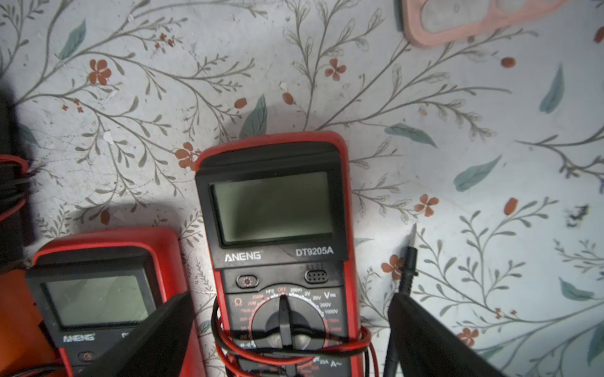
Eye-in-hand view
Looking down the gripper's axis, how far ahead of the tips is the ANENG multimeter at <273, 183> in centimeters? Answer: It's 4.3 centimetres.
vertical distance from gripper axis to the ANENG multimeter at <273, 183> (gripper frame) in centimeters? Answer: Nudge it 3.6 centimetres up.
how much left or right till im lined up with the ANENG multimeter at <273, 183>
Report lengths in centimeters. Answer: Best guess: 1.2 centimetres to the left.
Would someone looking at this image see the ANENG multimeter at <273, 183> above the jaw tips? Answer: Yes.
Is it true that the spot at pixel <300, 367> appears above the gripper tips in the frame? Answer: No.
